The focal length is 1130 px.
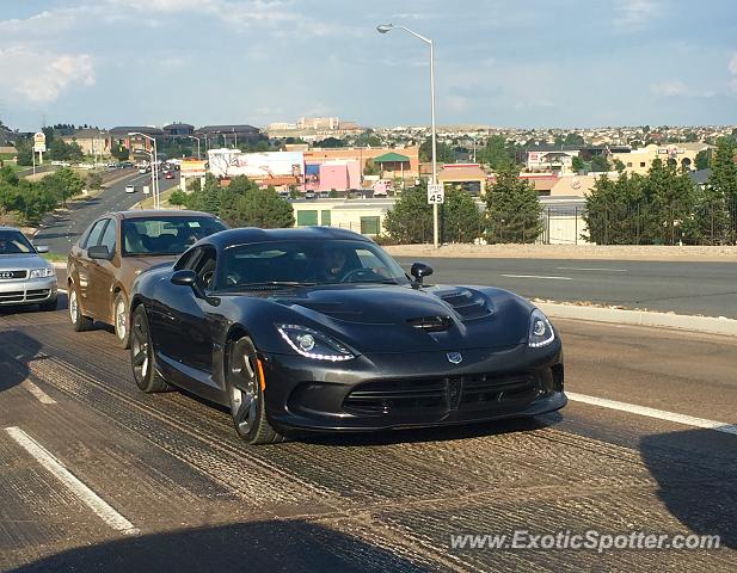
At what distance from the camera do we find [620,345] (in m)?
12.2

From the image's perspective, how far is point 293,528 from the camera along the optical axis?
5.53m

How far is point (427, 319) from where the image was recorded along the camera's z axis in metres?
7.11

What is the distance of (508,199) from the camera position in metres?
51.2

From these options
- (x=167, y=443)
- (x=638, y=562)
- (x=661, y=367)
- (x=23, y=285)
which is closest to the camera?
(x=638, y=562)

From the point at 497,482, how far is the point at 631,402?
2.72 metres

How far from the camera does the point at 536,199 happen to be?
2055 inches

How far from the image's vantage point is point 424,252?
40250 mm

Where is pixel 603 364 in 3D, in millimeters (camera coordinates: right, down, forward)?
(2247, 747, 10797)

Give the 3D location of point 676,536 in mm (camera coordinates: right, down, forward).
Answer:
(1414, 1148, 5188)

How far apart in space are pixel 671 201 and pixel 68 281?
110 ft

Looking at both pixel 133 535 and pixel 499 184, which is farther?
pixel 499 184

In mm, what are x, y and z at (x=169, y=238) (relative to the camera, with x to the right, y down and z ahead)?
(-2414, -585, 13680)

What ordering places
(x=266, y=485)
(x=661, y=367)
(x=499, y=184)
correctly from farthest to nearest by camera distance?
(x=499, y=184) > (x=661, y=367) > (x=266, y=485)

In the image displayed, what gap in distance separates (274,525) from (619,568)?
1.72 meters

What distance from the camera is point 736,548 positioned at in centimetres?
501

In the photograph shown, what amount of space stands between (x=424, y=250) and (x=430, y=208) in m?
13.4

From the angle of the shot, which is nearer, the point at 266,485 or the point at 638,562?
the point at 638,562

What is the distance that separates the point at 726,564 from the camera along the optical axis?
4.80 metres

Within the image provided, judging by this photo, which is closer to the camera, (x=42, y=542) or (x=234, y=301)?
(x=42, y=542)

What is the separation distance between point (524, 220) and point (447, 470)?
43.8m

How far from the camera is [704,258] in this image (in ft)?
103

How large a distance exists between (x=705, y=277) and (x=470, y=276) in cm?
533
